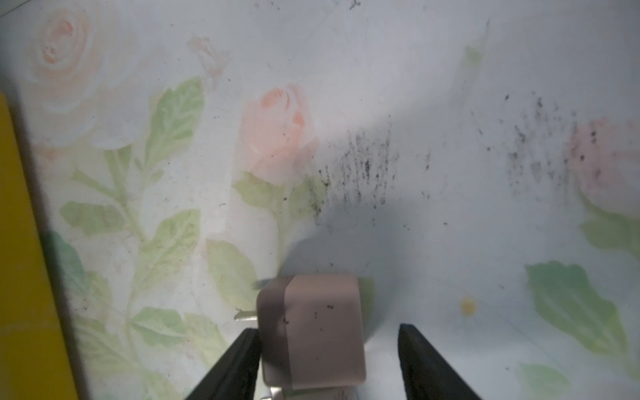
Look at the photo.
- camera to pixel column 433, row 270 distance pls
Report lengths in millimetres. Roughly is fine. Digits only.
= 115
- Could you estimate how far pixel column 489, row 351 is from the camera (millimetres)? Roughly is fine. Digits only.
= 111
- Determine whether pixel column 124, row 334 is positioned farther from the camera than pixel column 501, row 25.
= yes
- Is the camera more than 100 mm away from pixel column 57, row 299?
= yes
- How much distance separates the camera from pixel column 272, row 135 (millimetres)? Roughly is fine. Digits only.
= 126
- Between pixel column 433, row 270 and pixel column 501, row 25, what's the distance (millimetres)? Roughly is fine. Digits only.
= 117
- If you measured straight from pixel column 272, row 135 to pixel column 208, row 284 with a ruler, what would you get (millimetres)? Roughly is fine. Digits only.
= 89
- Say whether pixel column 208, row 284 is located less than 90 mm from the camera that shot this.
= no
